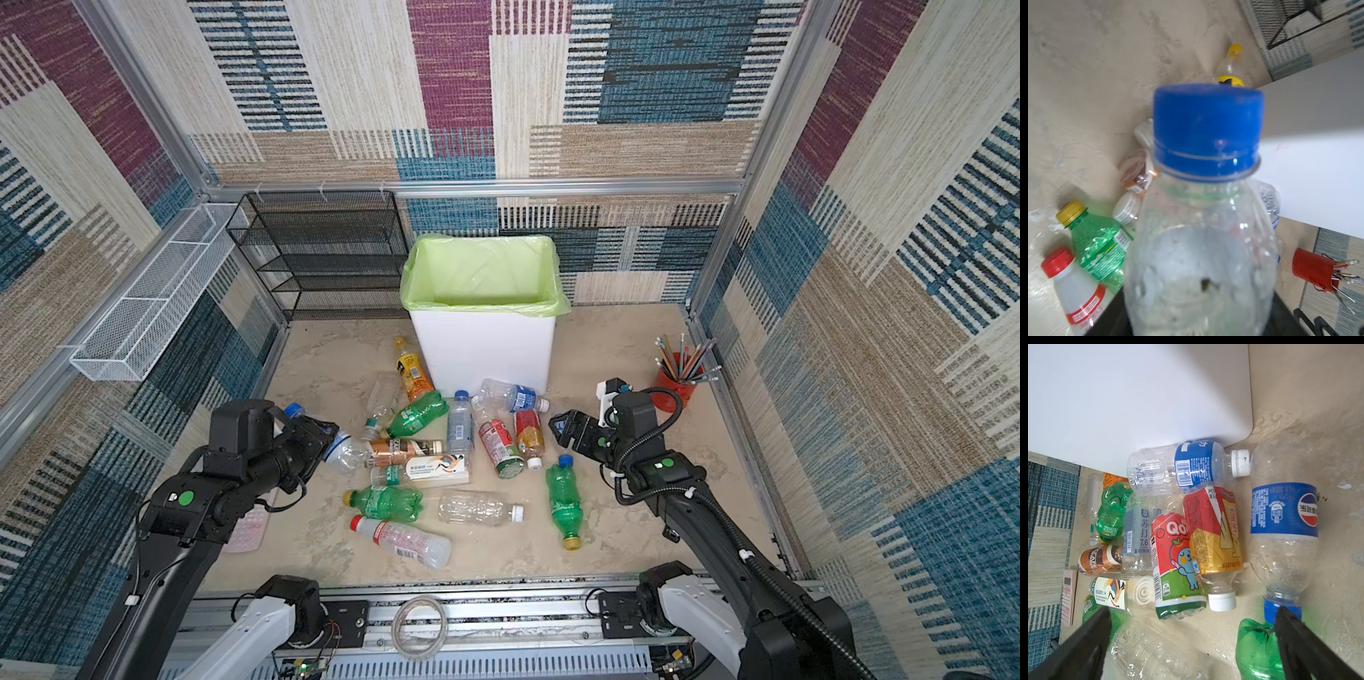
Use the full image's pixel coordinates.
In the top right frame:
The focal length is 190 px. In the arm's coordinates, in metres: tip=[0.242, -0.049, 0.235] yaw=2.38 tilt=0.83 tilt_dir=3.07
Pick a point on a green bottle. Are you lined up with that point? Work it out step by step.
Green bottle: at (1099, 247)
Spot straight below the gripper: (1090, 204)
Gap right in the picture ≈ 0.000 m
Gap up in the picture ≈ -0.041 m
Picture right, in the arm's axes = (cos(yaw), sin(yaw)) = (cos(2.38), sin(2.38)) = (-0.724, 0.690)
Picture up, in the arm's axes = (-sin(yaw), cos(yaw)) = (-0.690, -0.724)
Move = gap right · picture right + gap up · picture up = 0.000 · (-0.724, 0.690) + (-0.041) · (-0.690, -0.724) = (0.028, 0.030) m
Goal = tip + move = (0.242, -0.049) + (0.028, 0.030) = (0.270, -0.019) m
Distance to move = √(0.028² + 0.030²) = 0.041 m
Lined up (within 0.02 m)? 0.041 ≥ 0.02, so no
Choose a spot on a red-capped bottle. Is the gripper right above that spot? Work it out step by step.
Red-capped bottle: at (1076, 293)
Spot straight below the gripper: (1090, 204)
Gap right in the picture ≈ -0.021 m
Gap up in the picture ≈ -0.091 m
Picture right, in the arm's axes = (cos(yaw), sin(yaw)) = (cos(2.38), sin(2.38)) = (-0.724, 0.690)
Picture up, in the arm's axes = (-sin(yaw), cos(yaw)) = (-0.690, -0.724)
Move = gap right · picture right + gap up · picture up = -0.021 · (-0.724, 0.690) + (-0.091) · (-0.690, -0.724) = (0.078, 0.051) m
Goal = tip + move = (0.242, -0.049) + (0.078, 0.051) = (0.320, 0.002) m
Distance to move = √(0.078² + 0.051²) = 0.093 m
Lined up (within 0.02 m)? 0.093 ≥ 0.02, so no
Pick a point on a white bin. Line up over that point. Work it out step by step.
White bin: at (1358, 145)
Spot straight below the gripper: (1090, 204)
Gap right in the picture ≈ 0.244 m
Gap up in the picture ≈ 0.072 m
Picture right, in the arm's axes = (cos(yaw), sin(yaw)) = (cos(2.38), sin(2.38)) = (-0.724, 0.690)
Picture up, in the arm's axes = (-sin(yaw), cos(yaw)) = (-0.690, -0.724)
Move = gap right · picture right + gap up · picture up = 0.244 · (-0.724, 0.690) + 0.072 · (-0.690, -0.724) = (-0.226, 0.116) m
Goal = tip + move = (0.242, -0.049) + (-0.226, 0.116) = (0.016, 0.067) m
Distance to move = √((-0.226)² + 0.116²) = 0.254 m
Lined up before the move (within 0.02 m)? 0.254 ≥ 0.02, so no
